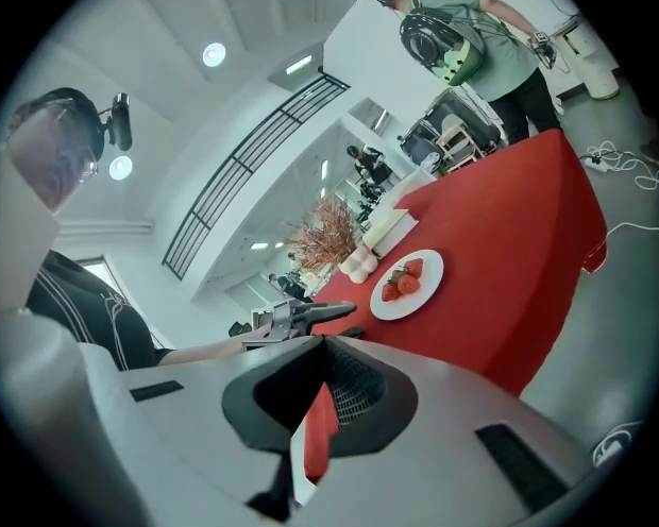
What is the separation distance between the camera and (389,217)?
495mm

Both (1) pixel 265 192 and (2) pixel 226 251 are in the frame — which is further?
(2) pixel 226 251

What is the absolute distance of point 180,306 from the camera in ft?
8.807

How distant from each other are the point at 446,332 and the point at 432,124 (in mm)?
3038

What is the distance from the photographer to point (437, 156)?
1.710 m

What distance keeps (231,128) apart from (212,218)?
84.18 inches

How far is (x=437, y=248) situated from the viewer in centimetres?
26.4

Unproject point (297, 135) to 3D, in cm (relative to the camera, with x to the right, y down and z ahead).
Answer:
(-65.2, -260.3, 269.9)

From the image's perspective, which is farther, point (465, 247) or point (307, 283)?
point (307, 283)

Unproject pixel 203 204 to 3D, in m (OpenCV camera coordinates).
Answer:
(-2.781, -1.296, 2.871)

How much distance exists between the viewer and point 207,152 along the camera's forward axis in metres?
2.633

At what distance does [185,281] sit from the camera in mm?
3008

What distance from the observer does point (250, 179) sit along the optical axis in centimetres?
277.8

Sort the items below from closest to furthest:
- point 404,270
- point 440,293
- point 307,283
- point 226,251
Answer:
point 440,293
point 404,270
point 307,283
point 226,251

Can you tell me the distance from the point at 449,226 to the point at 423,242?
0.207 ft

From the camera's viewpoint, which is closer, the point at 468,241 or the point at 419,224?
the point at 468,241

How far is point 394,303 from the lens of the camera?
252 millimetres

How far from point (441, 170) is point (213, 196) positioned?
166.04 inches

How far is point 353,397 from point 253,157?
155.73 inches

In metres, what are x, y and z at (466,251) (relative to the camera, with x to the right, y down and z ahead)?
(0.202, -0.017, 0.196)

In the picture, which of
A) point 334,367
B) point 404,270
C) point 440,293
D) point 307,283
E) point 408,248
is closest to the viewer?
point 334,367

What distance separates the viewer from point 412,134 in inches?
83.49

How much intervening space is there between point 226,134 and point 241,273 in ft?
13.376
